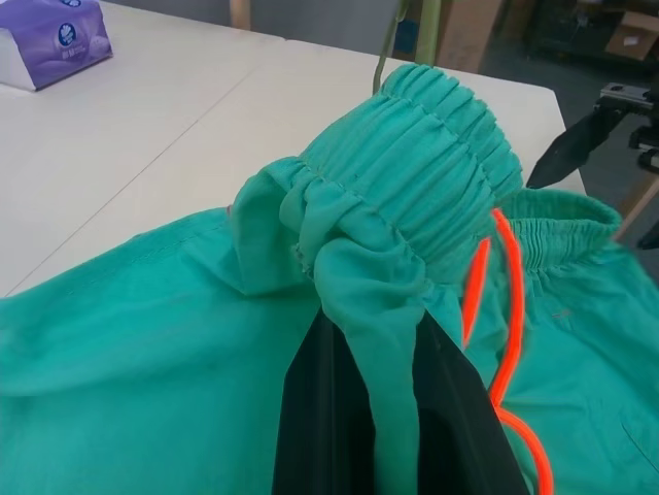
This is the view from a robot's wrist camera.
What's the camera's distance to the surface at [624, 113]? Approx. 0.255 m
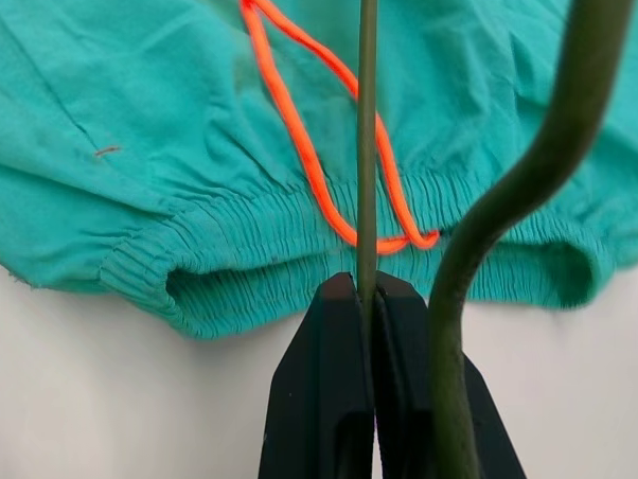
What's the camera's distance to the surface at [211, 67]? Approx. 0.132 m
